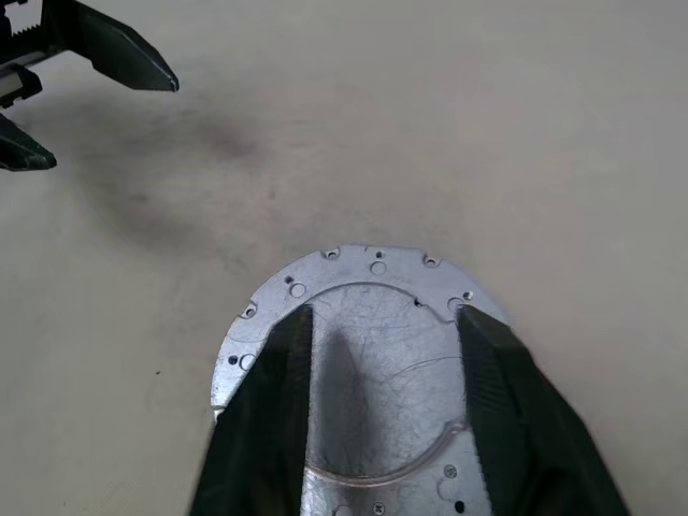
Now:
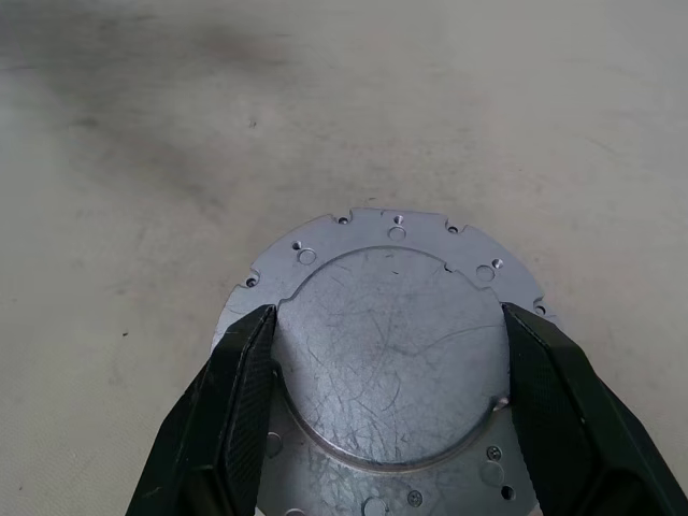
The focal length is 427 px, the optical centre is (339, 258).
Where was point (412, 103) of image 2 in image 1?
[408, 174]
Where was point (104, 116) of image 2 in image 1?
[151, 193]
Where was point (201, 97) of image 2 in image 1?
[230, 174]
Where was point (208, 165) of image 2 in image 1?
[233, 230]
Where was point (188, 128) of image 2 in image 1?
[218, 200]
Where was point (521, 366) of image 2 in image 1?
on the gripper
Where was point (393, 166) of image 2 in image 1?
[390, 228]
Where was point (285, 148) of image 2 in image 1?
[298, 215]
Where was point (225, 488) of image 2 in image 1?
on the gripper
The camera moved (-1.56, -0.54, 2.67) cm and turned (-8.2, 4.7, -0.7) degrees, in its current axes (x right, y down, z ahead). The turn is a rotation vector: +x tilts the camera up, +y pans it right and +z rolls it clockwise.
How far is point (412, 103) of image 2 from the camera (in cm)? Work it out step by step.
Same point in image 1: (408, 174)
Lens distortion: small
Corrected for the turn = (408, 174) rotated by (8.2, -4.7, 0.7) degrees = (376, 110)
Shift in x = 376 - 412 = -36 px
Pixels from centre = 376 - 339 = 37 px
Depth = (focal length * move right - pixels from centre * move ahead) / shift = (427 * (-1.56) - 37 * 2.67) / (-36) = (-666.12 - 98.79) / (-36) = -764.91 / (-36) = 21.2 cm
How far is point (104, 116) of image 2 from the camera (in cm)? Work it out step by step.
Same point in image 1: (151, 193)
Lens distortion: small
Corrected for the turn = (151, 193) rotated by (8.2, -4.7, 0.7) degrees = (101, 122)
Shift in y = 122 - 116 = 6 px, too small to triangulate
Estimated depth ≈ 20.7 cm
